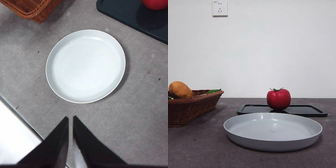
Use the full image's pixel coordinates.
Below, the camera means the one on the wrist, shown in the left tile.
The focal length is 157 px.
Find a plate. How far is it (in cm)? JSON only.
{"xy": [85, 66], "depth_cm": 37.5}
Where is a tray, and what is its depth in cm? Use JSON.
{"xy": [151, 21], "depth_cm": 36.4}
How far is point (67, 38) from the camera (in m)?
0.40
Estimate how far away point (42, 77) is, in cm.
40.0
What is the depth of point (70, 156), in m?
0.32
